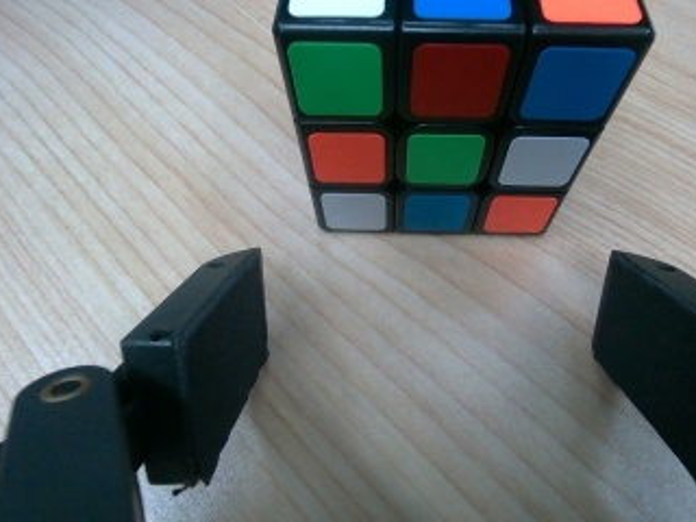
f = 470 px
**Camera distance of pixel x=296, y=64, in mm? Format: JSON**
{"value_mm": 66}

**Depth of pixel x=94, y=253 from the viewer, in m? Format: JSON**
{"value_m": 0.120}

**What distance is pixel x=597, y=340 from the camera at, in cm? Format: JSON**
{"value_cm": 9.7}

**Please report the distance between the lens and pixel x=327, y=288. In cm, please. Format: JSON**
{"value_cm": 11.0}

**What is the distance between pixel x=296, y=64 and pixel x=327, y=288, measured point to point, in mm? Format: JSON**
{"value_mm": 56}

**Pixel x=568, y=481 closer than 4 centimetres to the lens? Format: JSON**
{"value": false}

